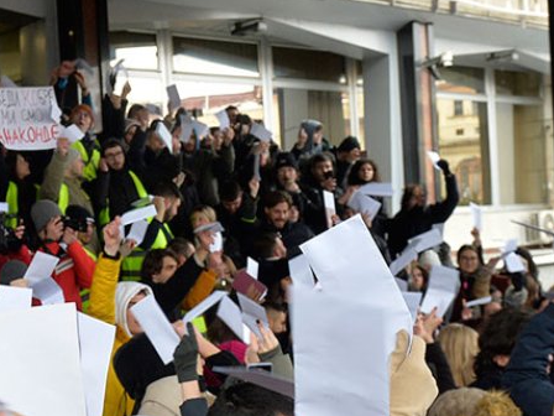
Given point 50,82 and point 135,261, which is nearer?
point 135,261

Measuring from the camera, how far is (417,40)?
19008 millimetres

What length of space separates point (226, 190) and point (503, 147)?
13046mm

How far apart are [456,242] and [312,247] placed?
17767 mm

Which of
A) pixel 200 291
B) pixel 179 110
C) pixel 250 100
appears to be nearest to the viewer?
pixel 200 291

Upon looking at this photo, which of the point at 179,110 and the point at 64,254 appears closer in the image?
the point at 64,254

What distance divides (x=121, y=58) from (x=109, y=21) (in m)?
0.93

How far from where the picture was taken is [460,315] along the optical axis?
32.7 feet

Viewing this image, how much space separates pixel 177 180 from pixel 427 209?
3.06 m

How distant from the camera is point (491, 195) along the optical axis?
2253 cm

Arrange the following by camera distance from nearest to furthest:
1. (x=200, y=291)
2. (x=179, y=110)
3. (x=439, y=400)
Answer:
(x=439, y=400), (x=200, y=291), (x=179, y=110)

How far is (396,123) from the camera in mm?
19168

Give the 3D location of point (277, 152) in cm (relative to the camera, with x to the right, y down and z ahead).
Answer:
(-1, -60, 1243)

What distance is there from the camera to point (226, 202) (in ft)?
36.0

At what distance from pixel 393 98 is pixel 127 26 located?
5.49 m

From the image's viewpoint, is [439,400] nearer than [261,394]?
No

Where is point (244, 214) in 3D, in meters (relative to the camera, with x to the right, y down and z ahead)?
(-0.33, 0.07, 11.01)

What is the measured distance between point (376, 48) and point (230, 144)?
750 centimetres

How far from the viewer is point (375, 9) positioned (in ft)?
57.7

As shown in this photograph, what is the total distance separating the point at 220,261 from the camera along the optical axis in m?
8.49

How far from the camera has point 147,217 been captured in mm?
6816

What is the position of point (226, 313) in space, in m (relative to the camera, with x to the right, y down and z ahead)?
(-0.23, 0.48, 4.99)

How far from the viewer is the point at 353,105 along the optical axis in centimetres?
1936
